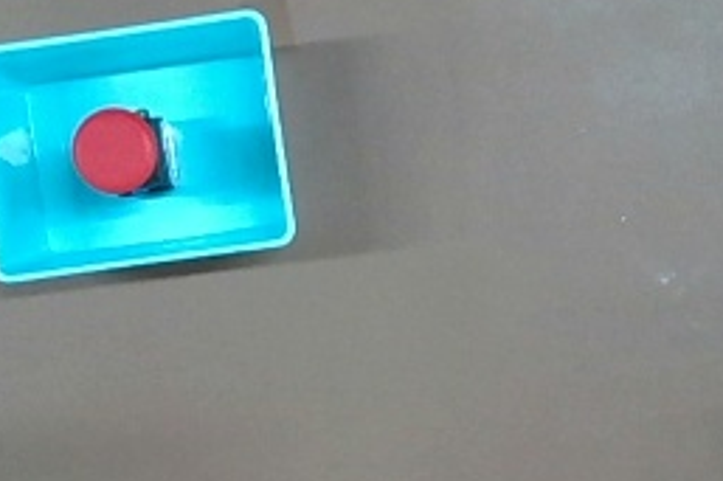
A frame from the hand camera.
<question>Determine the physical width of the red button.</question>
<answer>0.039 m.</answer>
